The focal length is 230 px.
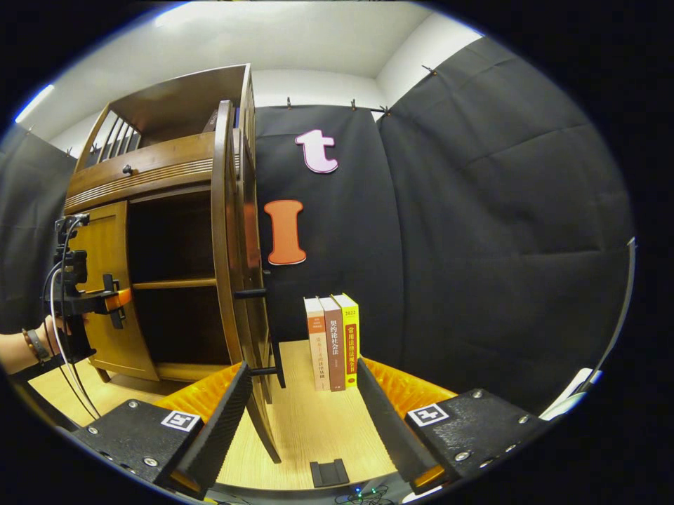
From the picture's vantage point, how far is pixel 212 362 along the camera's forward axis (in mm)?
483

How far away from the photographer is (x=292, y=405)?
43.9 centimetres

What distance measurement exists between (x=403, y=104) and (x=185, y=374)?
5.404ft

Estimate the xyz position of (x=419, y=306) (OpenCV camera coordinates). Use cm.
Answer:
(41.2, 29.0, 102.3)

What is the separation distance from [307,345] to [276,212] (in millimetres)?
699

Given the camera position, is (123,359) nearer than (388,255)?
Yes

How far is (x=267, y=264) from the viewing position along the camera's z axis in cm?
99.5

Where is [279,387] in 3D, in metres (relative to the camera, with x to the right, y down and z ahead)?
(-0.151, 0.450, 0.530)

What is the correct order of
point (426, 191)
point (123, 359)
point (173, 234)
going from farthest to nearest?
point (426, 191) > point (173, 234) > point (123, 359)

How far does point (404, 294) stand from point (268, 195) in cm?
87.6

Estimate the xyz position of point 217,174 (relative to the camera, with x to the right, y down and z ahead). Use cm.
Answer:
(-9.5, -7.4, 15.4)

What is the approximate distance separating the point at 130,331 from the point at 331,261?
87.0 cm

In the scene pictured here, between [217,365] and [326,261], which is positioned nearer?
[217,365]

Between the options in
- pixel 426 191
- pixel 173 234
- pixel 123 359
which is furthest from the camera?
pixel 426 191

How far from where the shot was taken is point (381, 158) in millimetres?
1124

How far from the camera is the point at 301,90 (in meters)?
1.195

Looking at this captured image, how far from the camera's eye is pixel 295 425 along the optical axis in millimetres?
358

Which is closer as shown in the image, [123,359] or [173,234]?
[123,359]

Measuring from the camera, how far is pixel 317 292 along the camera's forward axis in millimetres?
1037

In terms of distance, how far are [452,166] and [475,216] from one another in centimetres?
26.4

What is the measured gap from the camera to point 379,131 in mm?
1165

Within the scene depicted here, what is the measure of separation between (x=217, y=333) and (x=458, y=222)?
41.85 inches

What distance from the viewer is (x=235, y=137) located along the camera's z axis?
1.393ft
